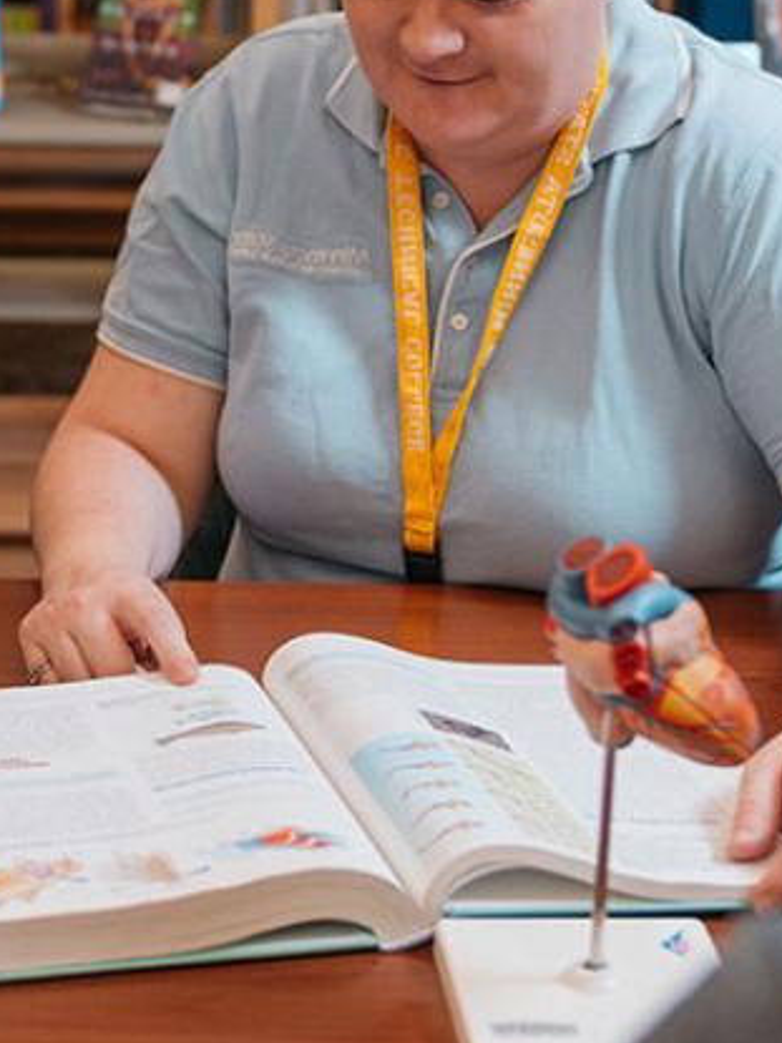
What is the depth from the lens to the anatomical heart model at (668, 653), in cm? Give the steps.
Opposite edges: (587, 541), (714, 766)
Actual size across the view ~ 11.5 cm
Size in the image = sqrt((714 - 587)**2 + (766 - 541)**2) = 258 px
Focal length ~ 2520 px
Depth = focal length * actual size / size in the image = 2520 * 11.5 / 258 = 112.3 cm
